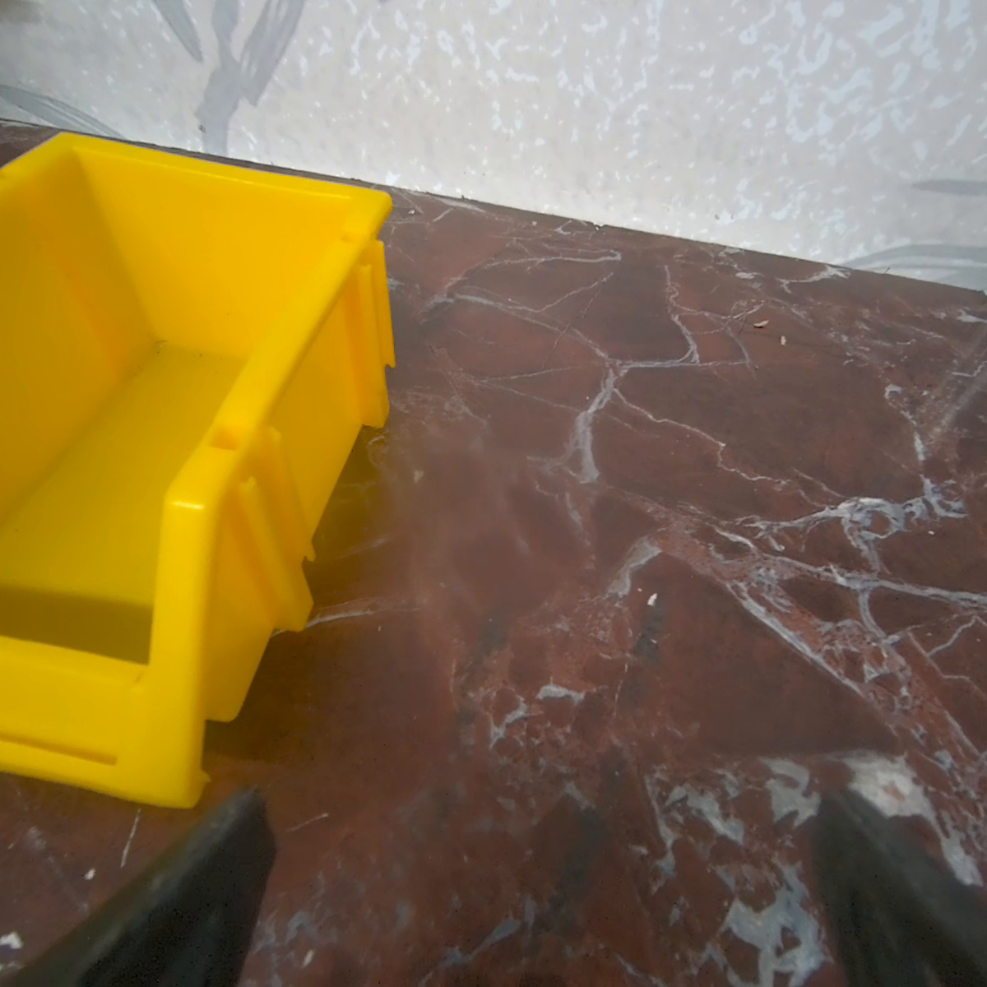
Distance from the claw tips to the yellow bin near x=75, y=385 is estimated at 22.3 cm.
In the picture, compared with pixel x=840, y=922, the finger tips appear higher.
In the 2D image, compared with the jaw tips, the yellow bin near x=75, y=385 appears higher.
